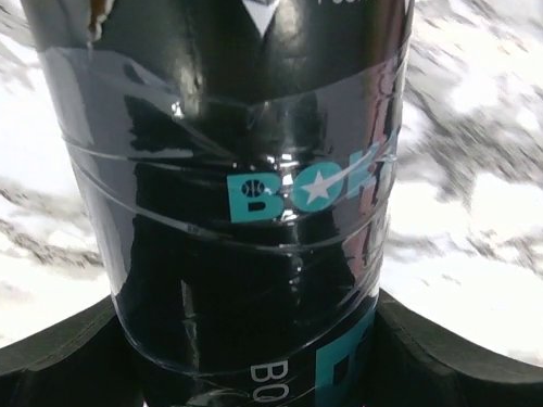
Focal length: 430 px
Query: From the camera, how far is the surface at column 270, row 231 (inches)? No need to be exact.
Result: Maybe 3 inches.
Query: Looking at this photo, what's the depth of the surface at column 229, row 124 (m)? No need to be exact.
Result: I'd estimate 0.06 metres.
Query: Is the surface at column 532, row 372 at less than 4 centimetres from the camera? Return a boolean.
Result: False
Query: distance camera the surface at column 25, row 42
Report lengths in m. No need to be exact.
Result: It's 0.13 metres away.
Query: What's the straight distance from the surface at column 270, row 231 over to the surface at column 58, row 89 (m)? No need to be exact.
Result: About 0.04 metres, straight-line.
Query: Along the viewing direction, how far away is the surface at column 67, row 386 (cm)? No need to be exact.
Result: Roughly 8 centimetres from the viewpoint.
